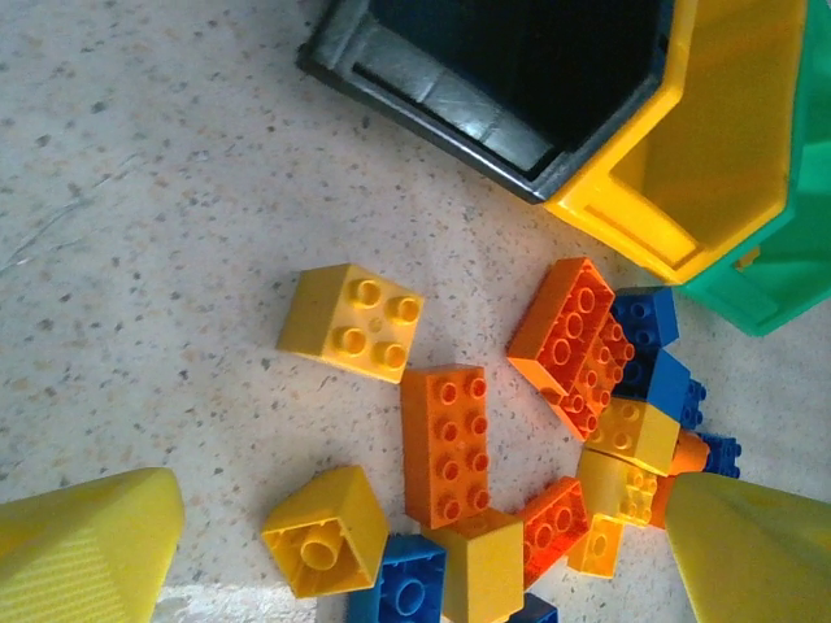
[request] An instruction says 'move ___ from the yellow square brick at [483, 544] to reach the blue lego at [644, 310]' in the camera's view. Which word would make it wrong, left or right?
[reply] left
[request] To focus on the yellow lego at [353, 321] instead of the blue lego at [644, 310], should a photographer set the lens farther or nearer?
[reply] nearer
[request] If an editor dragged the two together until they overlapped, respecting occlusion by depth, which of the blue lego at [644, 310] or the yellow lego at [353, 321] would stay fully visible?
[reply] the yellow lego
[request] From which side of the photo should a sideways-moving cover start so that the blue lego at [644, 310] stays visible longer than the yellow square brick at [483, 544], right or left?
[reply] left
